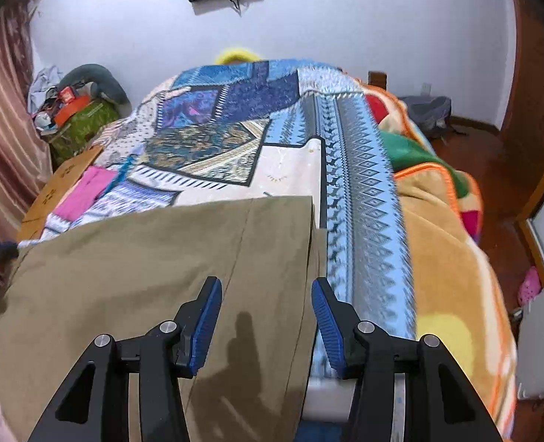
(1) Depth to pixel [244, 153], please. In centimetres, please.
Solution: 30.7 cm
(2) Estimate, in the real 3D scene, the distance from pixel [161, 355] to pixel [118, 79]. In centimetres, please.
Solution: 185.9 cm
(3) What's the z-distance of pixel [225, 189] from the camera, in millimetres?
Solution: 266 mm
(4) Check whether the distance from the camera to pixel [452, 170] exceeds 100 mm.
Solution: yes
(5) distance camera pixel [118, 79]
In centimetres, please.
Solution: 113.7 cm
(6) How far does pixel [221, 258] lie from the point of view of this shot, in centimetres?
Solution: 18.3 cm
